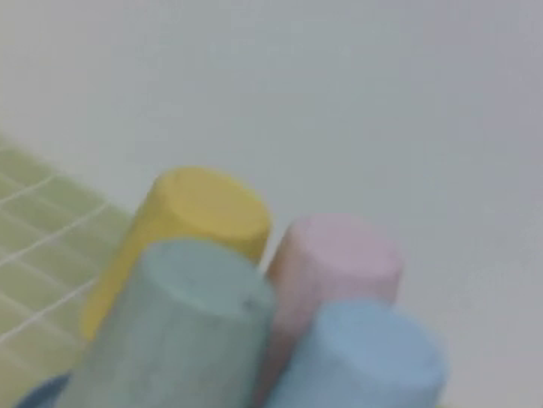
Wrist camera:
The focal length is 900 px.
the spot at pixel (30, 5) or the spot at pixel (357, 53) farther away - The spot at pixel (30, 5).
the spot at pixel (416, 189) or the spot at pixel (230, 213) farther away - The spot at pixel (416, 189).
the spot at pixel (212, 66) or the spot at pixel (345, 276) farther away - The spot at pixel (212, 66).
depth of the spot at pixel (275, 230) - 64.6 cm.
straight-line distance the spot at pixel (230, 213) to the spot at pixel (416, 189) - 22.4 cm.
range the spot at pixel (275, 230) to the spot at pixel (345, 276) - 24.6 cm.
